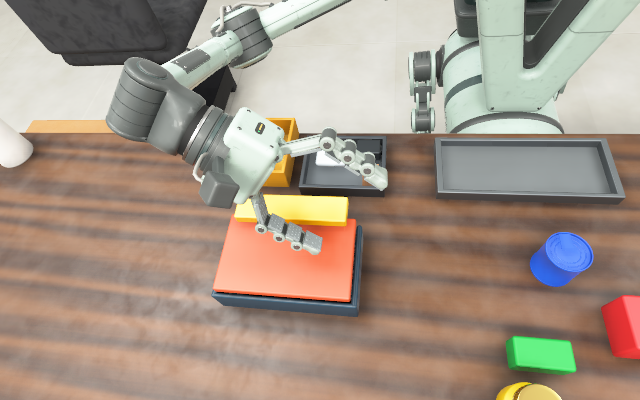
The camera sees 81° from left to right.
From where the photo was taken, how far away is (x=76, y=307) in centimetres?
58.7

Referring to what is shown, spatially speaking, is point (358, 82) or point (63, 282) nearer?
point (63, 282)

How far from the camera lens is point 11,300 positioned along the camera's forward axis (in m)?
0.609

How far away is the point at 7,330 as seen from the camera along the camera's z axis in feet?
1.913

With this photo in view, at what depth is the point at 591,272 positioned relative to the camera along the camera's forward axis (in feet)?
1.681

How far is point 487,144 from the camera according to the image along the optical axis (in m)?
0.627

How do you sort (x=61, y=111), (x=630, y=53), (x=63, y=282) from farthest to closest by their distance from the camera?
1. (x=61, y=111)
2. (x=630, y=53)
3. (x=63, y=282)

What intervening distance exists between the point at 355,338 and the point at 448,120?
26.02 inches

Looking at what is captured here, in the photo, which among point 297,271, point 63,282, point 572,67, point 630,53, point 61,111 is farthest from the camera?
point 61,111

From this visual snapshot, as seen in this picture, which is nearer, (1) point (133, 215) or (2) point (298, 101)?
(1) point (133, 215)

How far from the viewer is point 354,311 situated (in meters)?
0.495

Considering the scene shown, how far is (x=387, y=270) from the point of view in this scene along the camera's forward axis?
552 millimetres

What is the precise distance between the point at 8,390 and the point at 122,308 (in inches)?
7.08

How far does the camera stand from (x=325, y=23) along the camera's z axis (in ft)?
6.926

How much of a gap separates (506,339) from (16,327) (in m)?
0.716

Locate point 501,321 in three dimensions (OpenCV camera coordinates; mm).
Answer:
(239, 160, 496)

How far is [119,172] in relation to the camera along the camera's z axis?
720 millimetres

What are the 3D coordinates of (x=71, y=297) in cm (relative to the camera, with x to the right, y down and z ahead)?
(-39.4, 15.4, 59.7)

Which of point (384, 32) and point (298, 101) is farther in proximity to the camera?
point (384, 32)

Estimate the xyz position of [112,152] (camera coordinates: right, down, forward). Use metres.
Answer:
(-0.413, -0.094, 0.750)

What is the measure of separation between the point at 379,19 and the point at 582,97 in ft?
3.507

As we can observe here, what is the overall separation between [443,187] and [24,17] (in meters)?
1.418

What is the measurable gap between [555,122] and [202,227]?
2.595 feet
